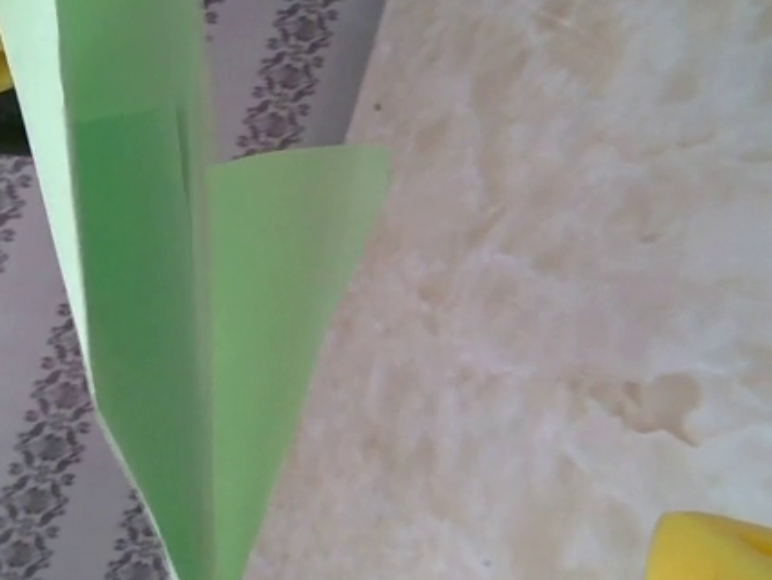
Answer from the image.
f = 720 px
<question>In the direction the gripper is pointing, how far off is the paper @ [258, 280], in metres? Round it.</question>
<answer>0.04 metres.</answer>
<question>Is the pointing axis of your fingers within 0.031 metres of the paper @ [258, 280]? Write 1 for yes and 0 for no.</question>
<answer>1</answer>
